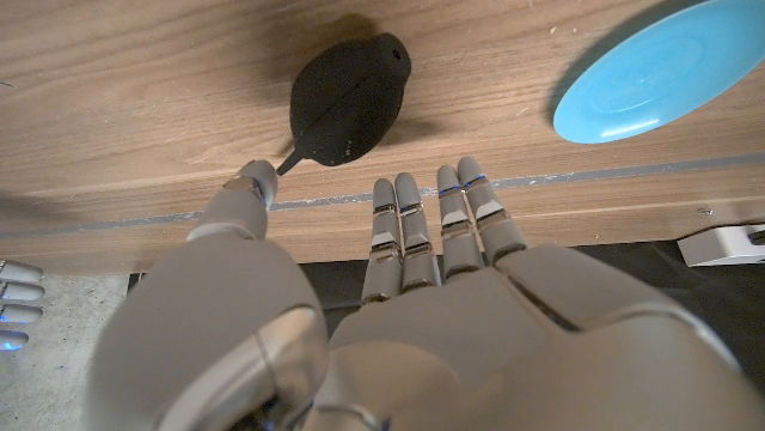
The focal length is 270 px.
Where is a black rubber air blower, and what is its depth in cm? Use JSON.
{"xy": [347, 95], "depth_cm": 12.1}
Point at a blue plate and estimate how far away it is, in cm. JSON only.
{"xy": [663, 72], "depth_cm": 15.8}
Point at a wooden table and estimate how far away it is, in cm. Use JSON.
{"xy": [118, 72], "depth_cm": 15.3}
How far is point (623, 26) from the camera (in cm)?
13.7
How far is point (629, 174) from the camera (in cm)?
26.5
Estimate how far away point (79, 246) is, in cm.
42.7
